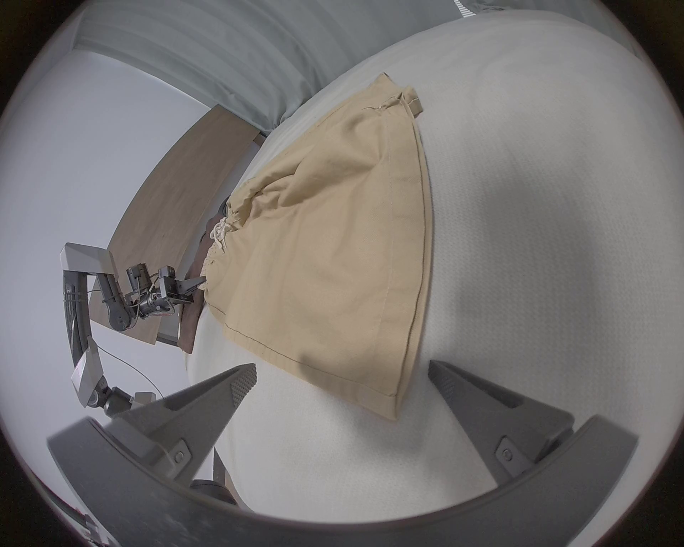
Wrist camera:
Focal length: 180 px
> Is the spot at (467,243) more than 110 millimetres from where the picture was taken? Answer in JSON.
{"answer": false}
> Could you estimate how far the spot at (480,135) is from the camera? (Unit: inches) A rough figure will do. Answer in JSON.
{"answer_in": 3}
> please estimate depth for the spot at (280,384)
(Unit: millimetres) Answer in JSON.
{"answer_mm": 129}
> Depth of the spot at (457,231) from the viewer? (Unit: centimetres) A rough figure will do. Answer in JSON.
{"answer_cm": 9}
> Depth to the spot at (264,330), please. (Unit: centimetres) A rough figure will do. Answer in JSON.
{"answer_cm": 16}
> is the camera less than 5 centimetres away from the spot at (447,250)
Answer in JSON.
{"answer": false}
